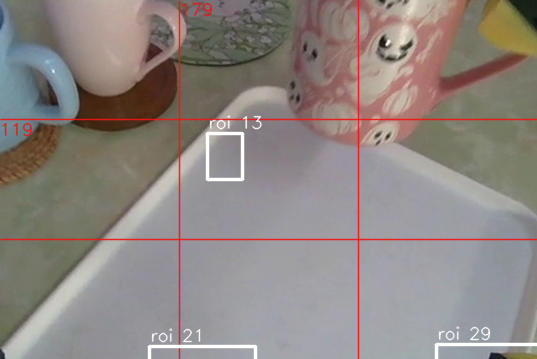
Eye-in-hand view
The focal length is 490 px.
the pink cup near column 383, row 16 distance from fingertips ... 7.4 inches
